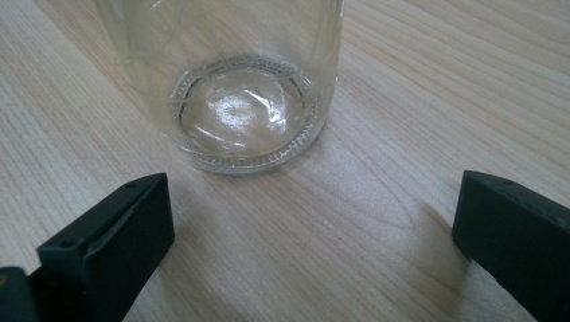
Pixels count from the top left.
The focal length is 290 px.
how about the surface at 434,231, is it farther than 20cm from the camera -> no
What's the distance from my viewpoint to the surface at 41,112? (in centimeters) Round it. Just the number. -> 12
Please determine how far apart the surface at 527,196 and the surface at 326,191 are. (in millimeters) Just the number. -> 55
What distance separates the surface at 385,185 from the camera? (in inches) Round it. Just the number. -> 4
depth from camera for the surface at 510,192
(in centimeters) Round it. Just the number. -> 7
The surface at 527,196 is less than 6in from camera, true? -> yes
